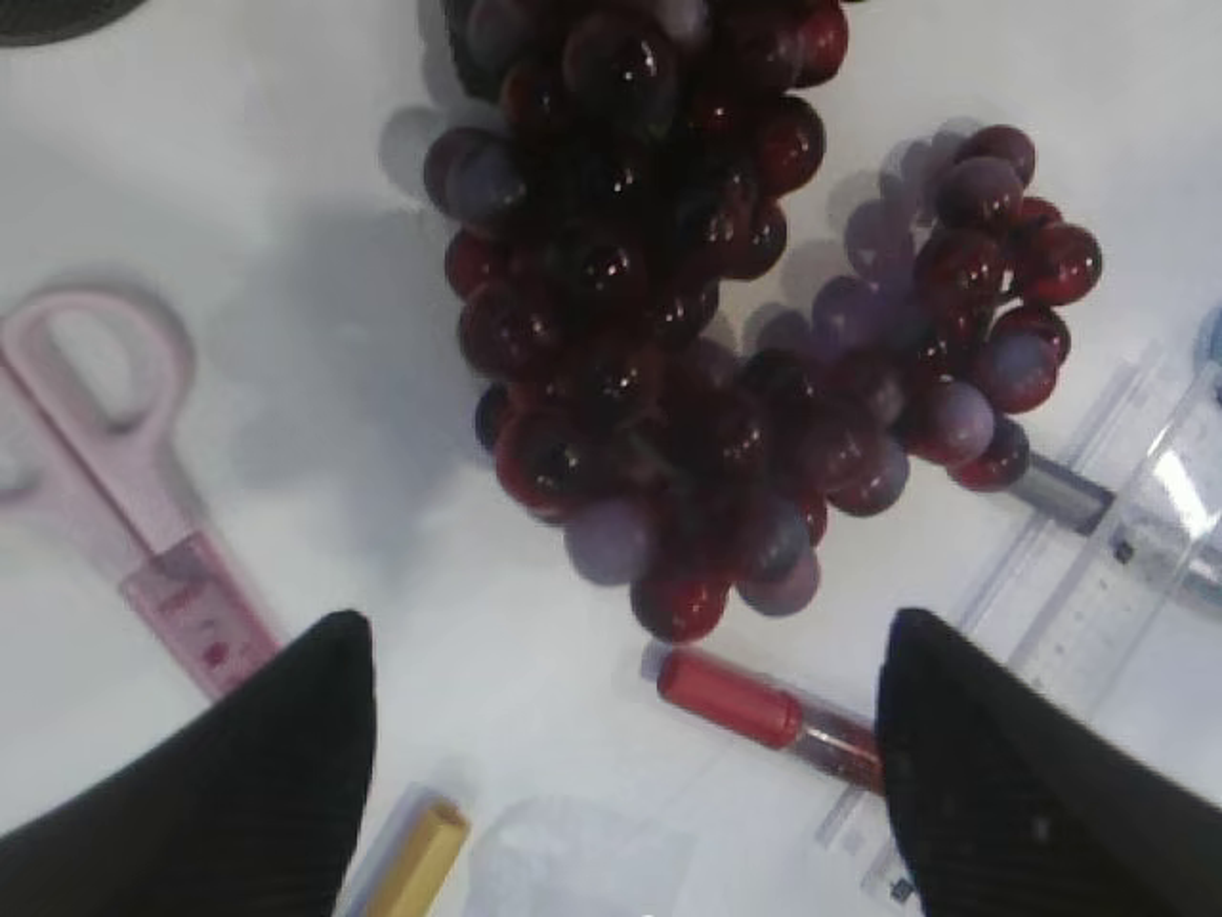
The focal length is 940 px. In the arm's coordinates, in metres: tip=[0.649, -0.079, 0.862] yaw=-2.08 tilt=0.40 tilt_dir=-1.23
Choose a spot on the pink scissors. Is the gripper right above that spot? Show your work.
Pink scissors: at (104, 486)
Going straight down, the gripper lands at: (511, 540)
Offset right in the image ≈ -0.080 m
Offset up in the image ≈ 0.016 m
Image right, in the arm's axes = (cos(yaw), sin(yaw)) = (cos(-2.08), sin(-2.08)) = (-0.487, -0.873)
Image up, in the arm's axes = (-sin(yaw), cos(yaw)) = (0.873, -0.487)
Move = offset right × image right + offset up × image up = -0.080 × (-0.487, -0.873) + 0.016 × (0.873, -0.487) = (0.053, 0.062) m
Target = tip + move = (0.649, -0.079) + (0.053, 0.062) = (0.702, -0.017) m
Length of the move = √(0.053² + 0.062²) = 0.082 m
Lined up (within 0.02 m)? 0.082 ≥ 0.02, so no
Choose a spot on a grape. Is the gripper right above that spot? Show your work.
Grape: at (1003, 463)
Going straight down, the gripper lands at: (511, 540)
Offset right in the image ≈ 0.106 m
Offset up in the image ≈ 0.019 m
Image right, in the arm's axes = (cos(yaw), sin(yaw)) = (cos(-2.08), sin(-2.08)) = (-0.487, -0.873)
Image up, in the arm's axes = (-sin(yaw), cos(yaw)) = (0.873, -0.487)
Move = offset right × image right + offset up × image up = 0.106 × (-0.487, -0.873) + 0.019 × (0.873, -0.487) = (-0.035, -0.102) m
Target = tip + move = (0.649, -0.079) + (-0.035, -0.102) = (0.614, -0.181) m
Length of the move = √((-0.035)² + (-0.102)²) = 0.108 m
Lined up (within 0.02 m)? 0.108 ≥ 0.02, so no
